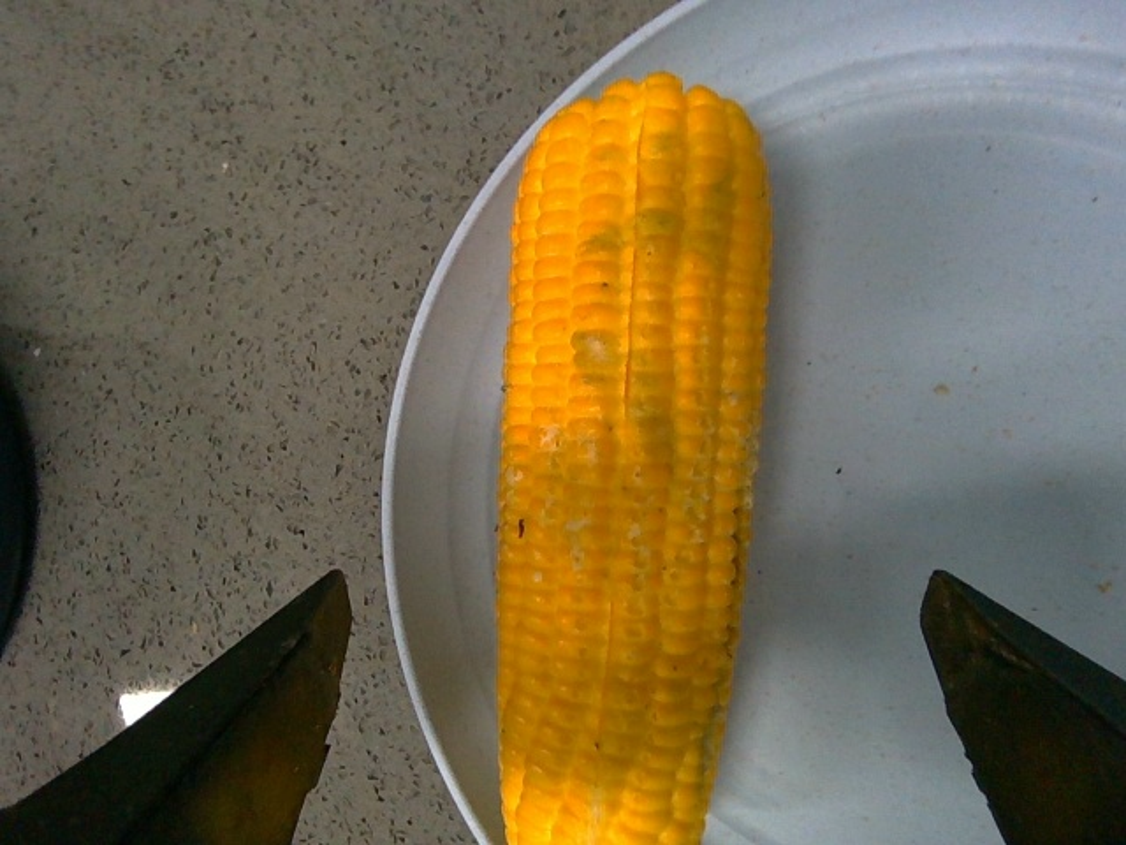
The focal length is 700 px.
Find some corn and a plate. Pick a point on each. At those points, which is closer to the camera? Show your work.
Corn: pixel (636, 351), depth: about 11.7 cm
Plate: pixel (943, 430), depth: about 14.0 cm
Comparison: 11.7 < 14.0
Closer: corn
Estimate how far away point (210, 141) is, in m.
0.215
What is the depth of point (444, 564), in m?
0.158
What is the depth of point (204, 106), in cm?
21.7
